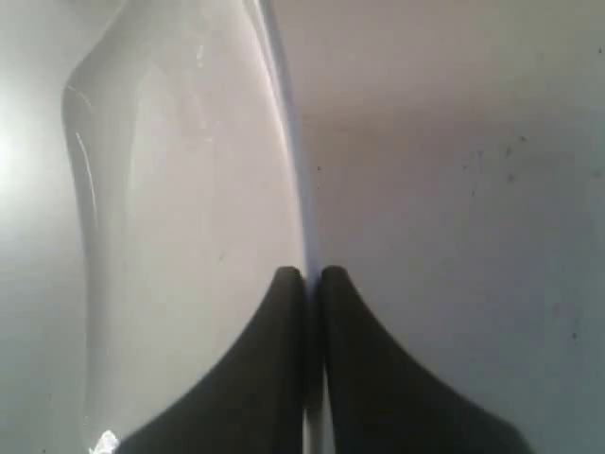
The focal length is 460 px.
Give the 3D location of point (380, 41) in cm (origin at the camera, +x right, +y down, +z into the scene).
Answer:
(4.8, -10.0, 28.0)

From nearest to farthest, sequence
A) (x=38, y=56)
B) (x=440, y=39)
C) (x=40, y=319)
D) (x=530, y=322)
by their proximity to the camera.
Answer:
(x=530, y=322), (x=440, y=39), (x=40, y=319), (x=38, y=56)

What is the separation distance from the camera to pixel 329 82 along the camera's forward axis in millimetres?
287

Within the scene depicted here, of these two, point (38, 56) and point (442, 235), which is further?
point (38, 56)

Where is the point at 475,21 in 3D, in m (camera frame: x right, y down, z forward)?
(0.097, -0.103, 0.259)

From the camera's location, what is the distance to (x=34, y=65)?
40.9 centimetres

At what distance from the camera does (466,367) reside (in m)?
0.22

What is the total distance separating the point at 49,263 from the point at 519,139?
0.32 meters

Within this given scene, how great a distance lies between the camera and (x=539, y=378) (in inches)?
8.21

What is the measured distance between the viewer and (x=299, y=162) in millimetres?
278

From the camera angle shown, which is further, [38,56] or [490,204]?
[38,56]

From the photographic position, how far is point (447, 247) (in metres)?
0.24

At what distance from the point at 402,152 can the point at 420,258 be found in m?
0.06

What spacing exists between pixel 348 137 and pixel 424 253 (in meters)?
0.08

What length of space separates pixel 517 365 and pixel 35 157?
371mm

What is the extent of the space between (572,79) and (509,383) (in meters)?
0.15

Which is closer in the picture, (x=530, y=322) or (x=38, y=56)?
(x=530, y=322)

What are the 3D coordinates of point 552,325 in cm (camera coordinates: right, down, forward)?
(11.3, 5.3, 21.1)

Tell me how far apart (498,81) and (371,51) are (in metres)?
0.08

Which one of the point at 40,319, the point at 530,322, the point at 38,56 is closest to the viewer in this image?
the point at 530,322

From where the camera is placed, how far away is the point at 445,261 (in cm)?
23.5

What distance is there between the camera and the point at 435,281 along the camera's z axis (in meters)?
0.23

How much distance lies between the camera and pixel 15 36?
0.43 m
